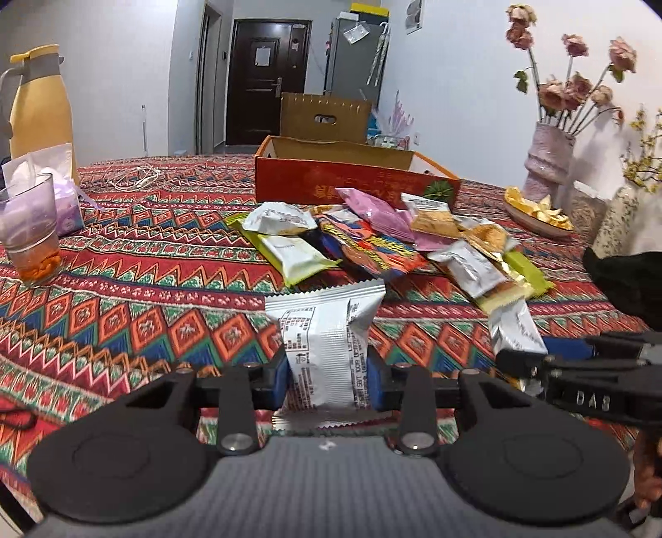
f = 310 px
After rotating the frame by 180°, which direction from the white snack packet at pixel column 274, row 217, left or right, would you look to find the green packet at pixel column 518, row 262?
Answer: left
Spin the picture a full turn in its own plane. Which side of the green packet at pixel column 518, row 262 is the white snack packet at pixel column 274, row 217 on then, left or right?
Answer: left
